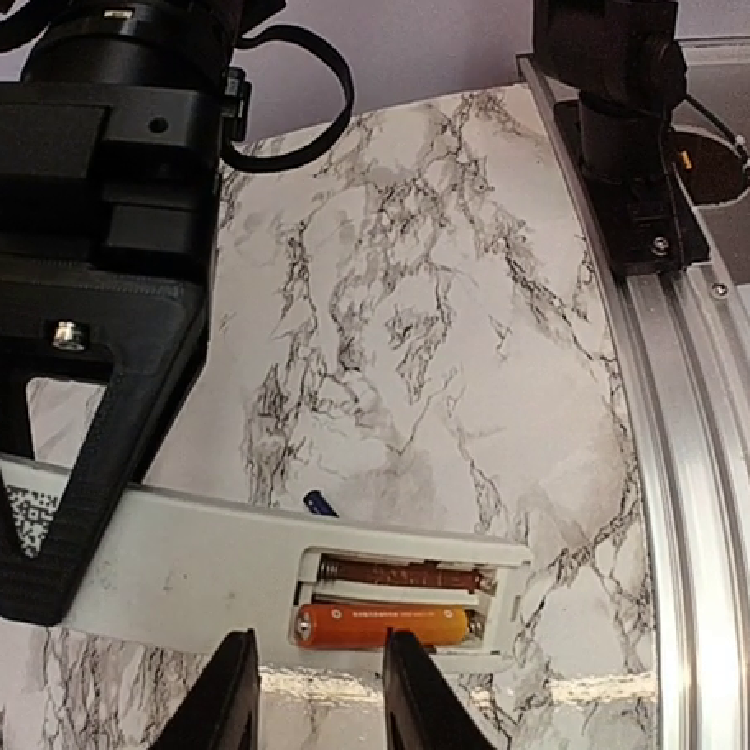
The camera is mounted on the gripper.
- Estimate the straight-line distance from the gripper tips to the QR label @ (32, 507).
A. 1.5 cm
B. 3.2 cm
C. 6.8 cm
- C.
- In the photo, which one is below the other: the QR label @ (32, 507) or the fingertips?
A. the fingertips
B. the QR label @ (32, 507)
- A.
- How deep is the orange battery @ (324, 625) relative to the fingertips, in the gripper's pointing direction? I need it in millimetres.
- 17 mm
